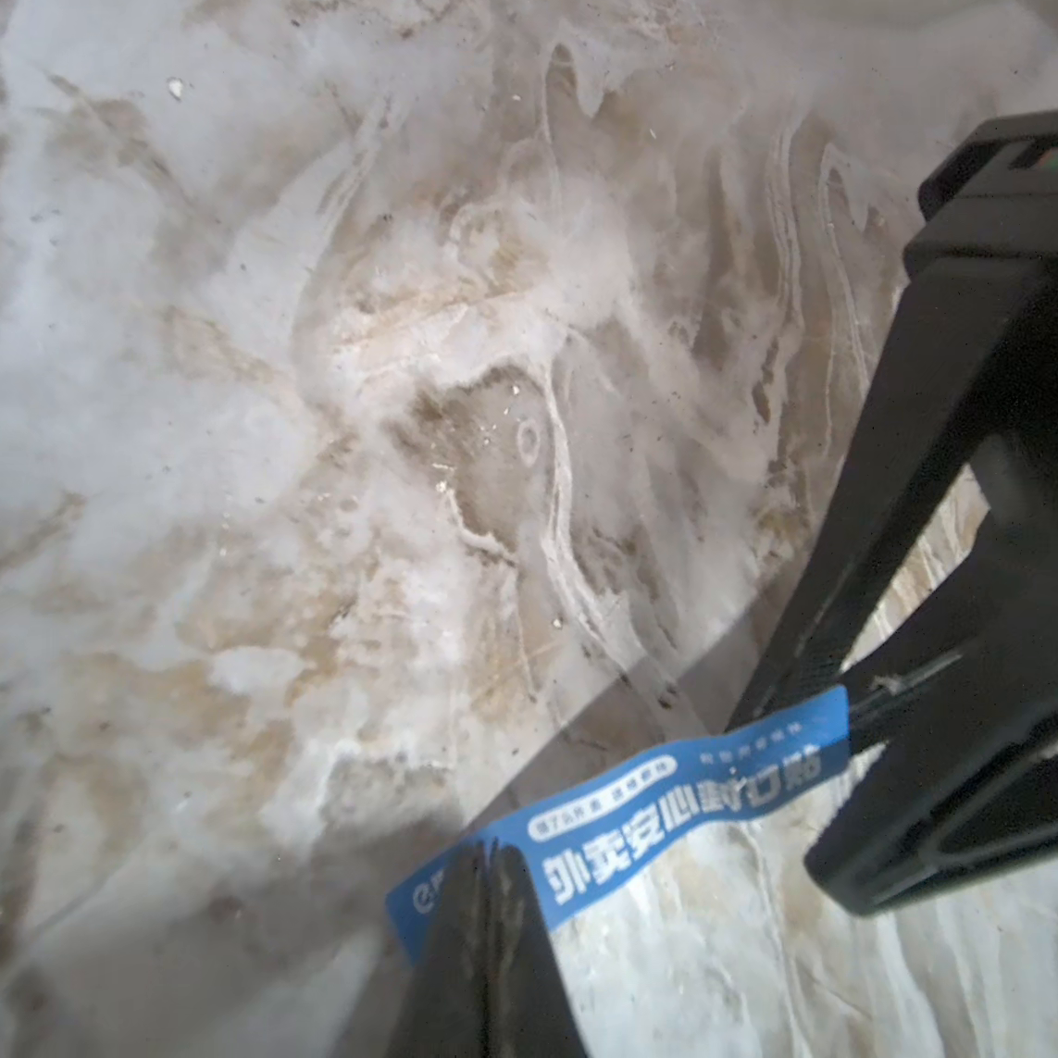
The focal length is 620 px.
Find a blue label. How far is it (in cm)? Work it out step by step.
Position in the image: (587, 836)
Opposite edges: (603, 773), (646, 865)
Apparent size = sqrt((646 - 603)^2 + (865 - 773)^2) = 102 px
True size ≈ 1.6 cm
Depth = focal length * true size / apparent size = 620 * 1.6 / 102 = 9.7 cm
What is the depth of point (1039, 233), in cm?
8.6
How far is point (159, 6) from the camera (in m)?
0.123
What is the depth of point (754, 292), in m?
0.165
